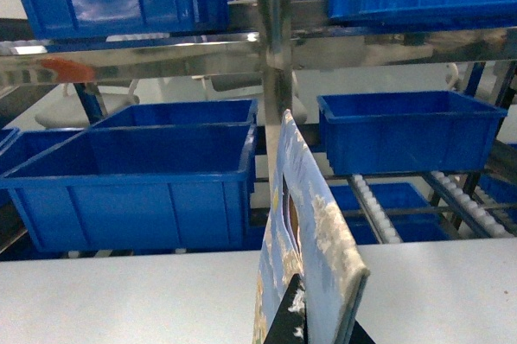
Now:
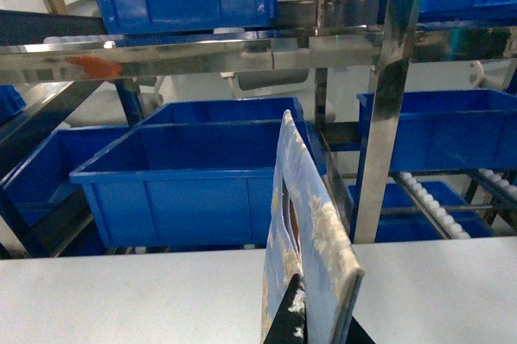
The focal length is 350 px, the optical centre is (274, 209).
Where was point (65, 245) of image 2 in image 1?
[1, 249]
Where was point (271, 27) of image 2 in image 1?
[203, 31]
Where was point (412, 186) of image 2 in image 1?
[360, 188]
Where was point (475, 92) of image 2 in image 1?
[434, 94]
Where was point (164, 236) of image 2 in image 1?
[95, 240]
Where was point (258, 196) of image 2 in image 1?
[181, 201]
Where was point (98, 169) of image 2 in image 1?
[31, 174]
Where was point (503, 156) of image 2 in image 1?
[455, 159]
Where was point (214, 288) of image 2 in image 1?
[128, 293]
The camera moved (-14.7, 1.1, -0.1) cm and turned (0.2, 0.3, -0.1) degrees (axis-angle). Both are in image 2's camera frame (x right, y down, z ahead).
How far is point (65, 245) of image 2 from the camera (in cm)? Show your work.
Same point in image 1: (1, 249)
Lens distortion: small
Corrected for the turn = (1, 249) rotated by (-0.2, -0.3, 0.1) degrees = (-2, 250)
Disparity in x = -2 − 65 = -67 px
Pixels from centre = -2 − 274 = -276 px
Depth = (focal length × move right − pixels from centre × move ahead) ÷ disparity = (350 × (-14.7) − (-276) × (-0.1)) ÷ (-67) = (-5145 − 27.6) ÷ (-67) = -5172.6 ÷ (-67) = 77.2 cm
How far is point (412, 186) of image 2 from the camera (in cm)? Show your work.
Same point in image 1: (360, 188)
Lens distortion: small
Corrected for the turn = (360, 188) rotated by (-0.2, -0.3, 0.1) degrees = (358, 189)
Disparity in x = 358 − 412 = -54 px
Pixels from centre = 358 − 274 = 84 px
Depth = (focal length × move right − pixels from centre × move ahead) ÷ disparity = (350 × (-14.7) − 84 × (-0.1)) ÷ (-54) = (-5145 − (-8.4)) ÷ (-54) = -5136.6 ÷ (-54) = 95.1 cm
